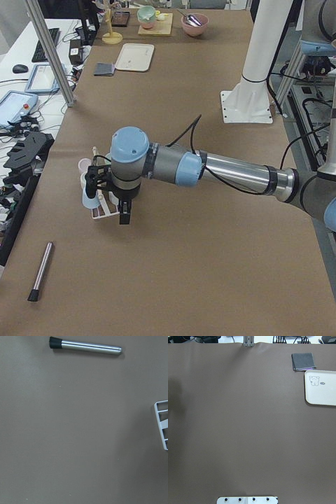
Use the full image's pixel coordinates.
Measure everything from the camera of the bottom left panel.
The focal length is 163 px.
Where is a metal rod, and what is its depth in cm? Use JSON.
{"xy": [85, 345], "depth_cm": 46.0}
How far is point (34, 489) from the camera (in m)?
0.411
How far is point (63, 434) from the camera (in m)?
0.437
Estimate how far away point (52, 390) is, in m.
0.457
